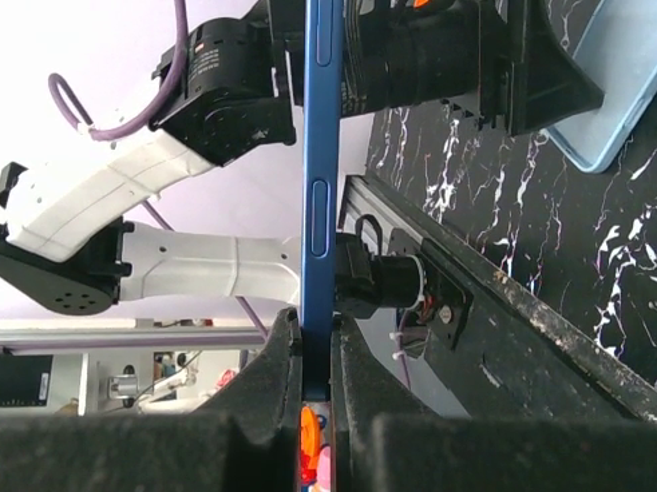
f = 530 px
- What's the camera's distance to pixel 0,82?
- 27.3 inches
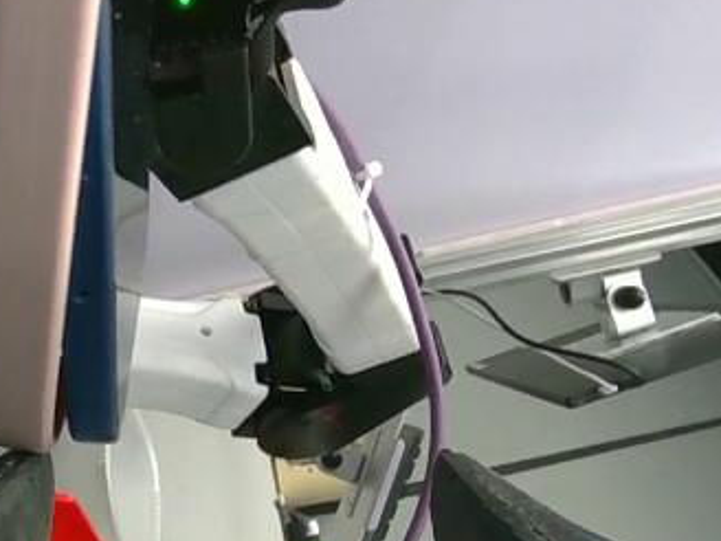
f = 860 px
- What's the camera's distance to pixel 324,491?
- 110.6 inches
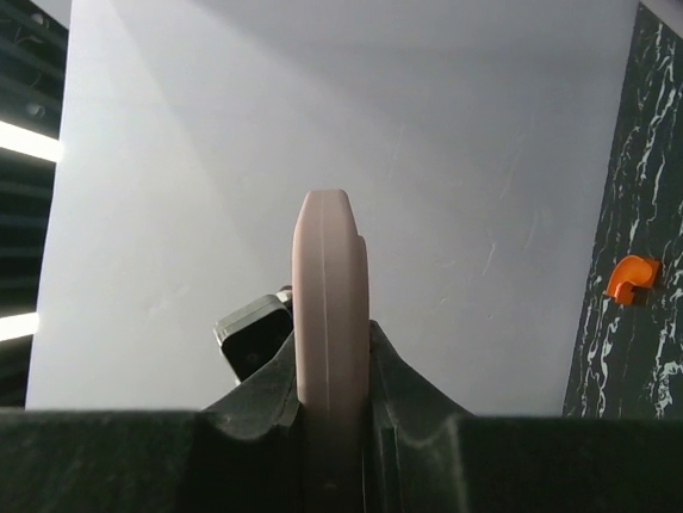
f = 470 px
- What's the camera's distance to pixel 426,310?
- 31.0 inches
